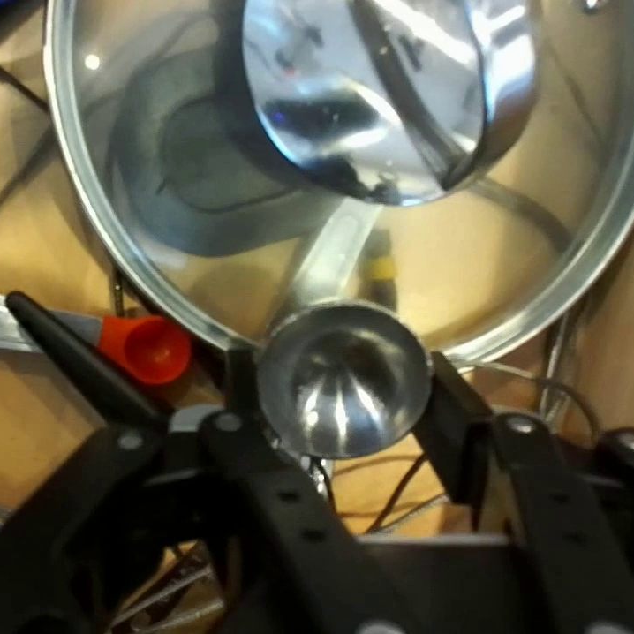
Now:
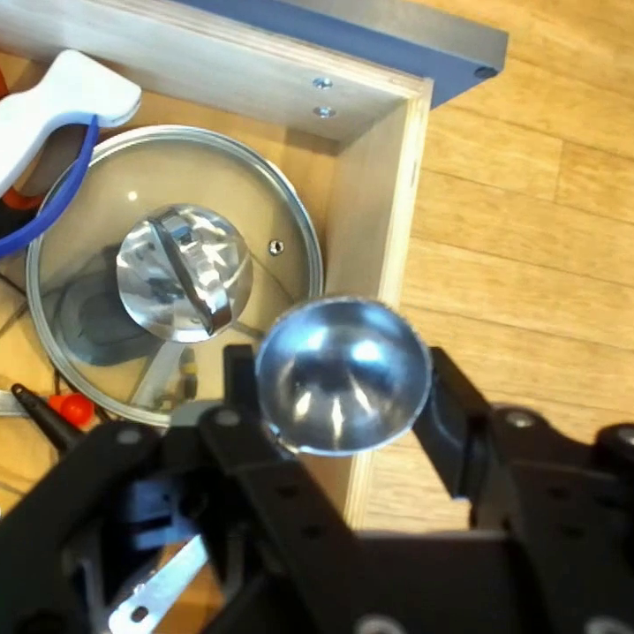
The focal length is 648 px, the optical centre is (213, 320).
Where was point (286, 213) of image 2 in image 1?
out of view
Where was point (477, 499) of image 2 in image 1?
on the gripper
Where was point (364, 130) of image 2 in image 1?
out of view
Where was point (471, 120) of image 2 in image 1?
out of view
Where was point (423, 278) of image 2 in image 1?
hidden
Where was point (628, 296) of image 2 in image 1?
out of view
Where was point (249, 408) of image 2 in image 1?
on the gripper
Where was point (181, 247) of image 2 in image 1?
out of view
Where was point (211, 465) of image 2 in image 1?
on the gripper
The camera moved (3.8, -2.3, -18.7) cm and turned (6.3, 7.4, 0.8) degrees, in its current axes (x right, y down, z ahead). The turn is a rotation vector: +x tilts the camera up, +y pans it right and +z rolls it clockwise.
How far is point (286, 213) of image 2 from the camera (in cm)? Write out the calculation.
In image 1: out of view, so can't triangulate
Estimated depth ≈ 39.1 cm
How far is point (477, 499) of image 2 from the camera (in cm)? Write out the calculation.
In image 1: it moves with the camera, so can't triangulate
Estimated depth ≈ 13.1 cm
